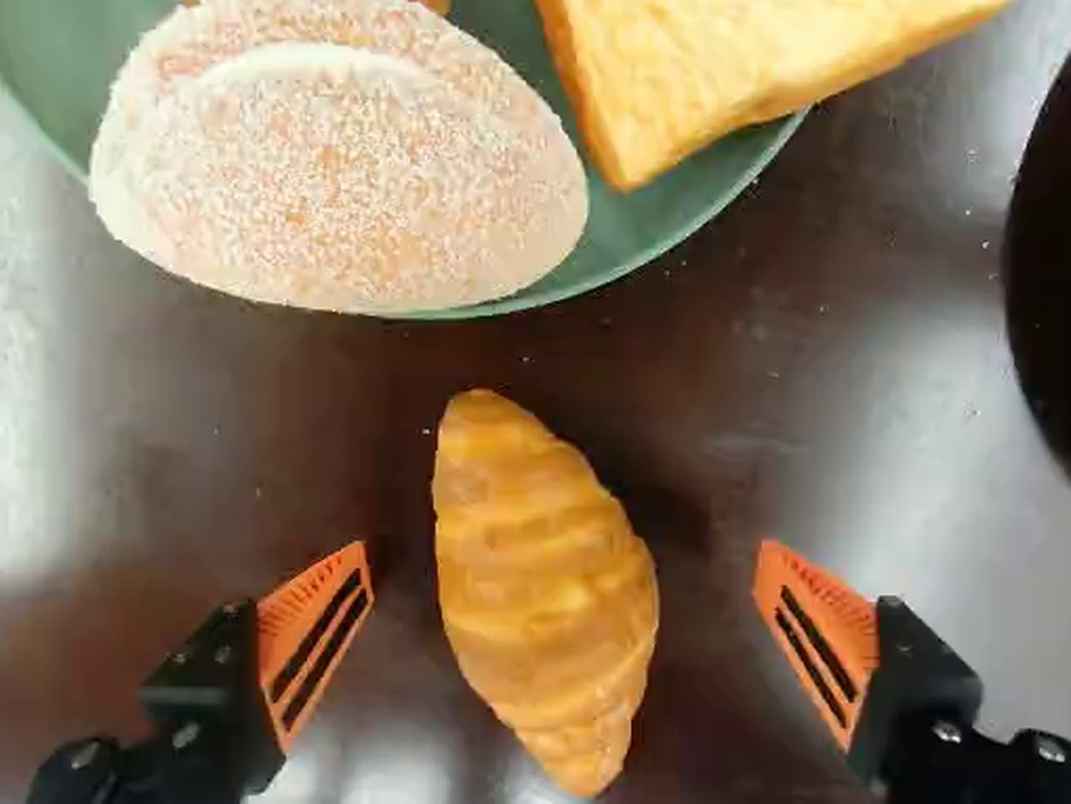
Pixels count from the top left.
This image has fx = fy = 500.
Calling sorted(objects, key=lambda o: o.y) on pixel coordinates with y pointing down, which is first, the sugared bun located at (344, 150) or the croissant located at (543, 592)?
the sugared bun

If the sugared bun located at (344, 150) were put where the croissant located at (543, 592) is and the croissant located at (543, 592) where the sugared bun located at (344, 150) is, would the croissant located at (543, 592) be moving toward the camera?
yes

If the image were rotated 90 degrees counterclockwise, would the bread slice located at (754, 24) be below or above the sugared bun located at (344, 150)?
above

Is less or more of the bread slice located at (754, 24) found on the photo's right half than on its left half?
more

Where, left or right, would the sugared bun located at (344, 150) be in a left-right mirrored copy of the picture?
right

